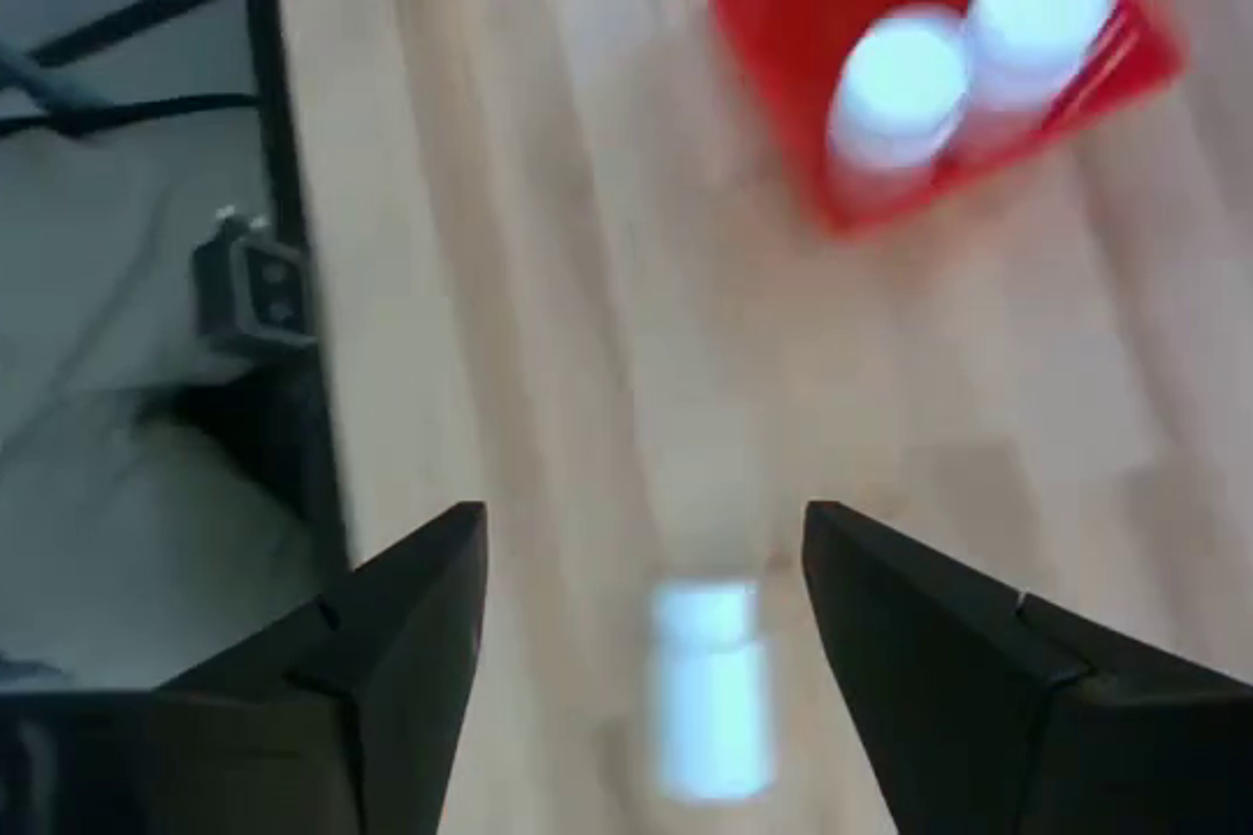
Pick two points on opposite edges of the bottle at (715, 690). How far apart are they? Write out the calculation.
True size ≈ 4.0 cm
Edges: (655, 690), (769, 690)
Apparent size = 769 − 655 = 114 px
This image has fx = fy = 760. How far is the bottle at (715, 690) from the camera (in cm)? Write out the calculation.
Depth = focal length × true size ÷ apparent size = 760 × 4.0 ÷ 114 = 26.7 cm
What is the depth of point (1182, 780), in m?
0.048
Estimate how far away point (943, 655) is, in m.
0.073
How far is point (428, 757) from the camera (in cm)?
7.8
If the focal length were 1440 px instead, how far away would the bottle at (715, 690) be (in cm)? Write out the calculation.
Depth = focal length × true size ÷ apparent size = 1440 × 4.0 ÷ 114 = 50.5 cm
